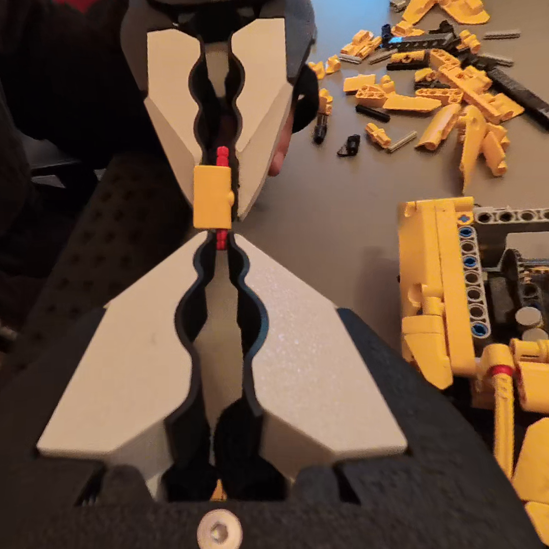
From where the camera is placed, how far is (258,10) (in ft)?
0.61

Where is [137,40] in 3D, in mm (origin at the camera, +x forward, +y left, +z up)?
(171, 66, 111)

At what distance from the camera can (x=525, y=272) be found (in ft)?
0.62

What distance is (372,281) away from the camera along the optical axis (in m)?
0.23

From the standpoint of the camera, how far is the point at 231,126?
0.710 ft

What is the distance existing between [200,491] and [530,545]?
16.4 cm

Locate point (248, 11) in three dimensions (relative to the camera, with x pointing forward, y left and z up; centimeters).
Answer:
(17.9, 1.4, 12.5)

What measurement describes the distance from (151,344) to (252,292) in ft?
0.10

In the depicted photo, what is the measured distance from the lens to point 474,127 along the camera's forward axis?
25.1 centimetres

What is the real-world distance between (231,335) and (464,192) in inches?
6.67

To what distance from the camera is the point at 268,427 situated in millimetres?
69

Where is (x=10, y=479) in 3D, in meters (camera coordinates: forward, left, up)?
(0.054, 0.042, -0.033)

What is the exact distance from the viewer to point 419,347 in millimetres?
158

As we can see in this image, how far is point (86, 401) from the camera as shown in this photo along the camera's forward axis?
6.7 cm

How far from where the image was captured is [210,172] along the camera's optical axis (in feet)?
0.47

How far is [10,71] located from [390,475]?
45.2 cm
